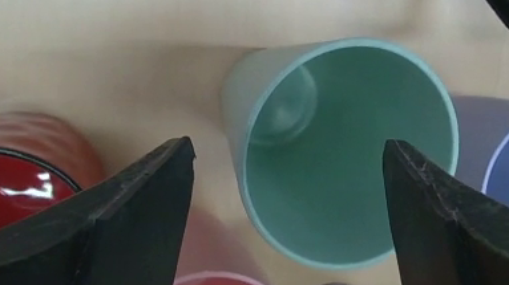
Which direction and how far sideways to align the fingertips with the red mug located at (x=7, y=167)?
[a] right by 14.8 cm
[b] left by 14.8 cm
b

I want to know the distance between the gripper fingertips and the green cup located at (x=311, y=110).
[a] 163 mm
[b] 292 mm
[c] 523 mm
a

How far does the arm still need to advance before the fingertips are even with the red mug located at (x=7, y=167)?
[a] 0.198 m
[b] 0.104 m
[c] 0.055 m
c

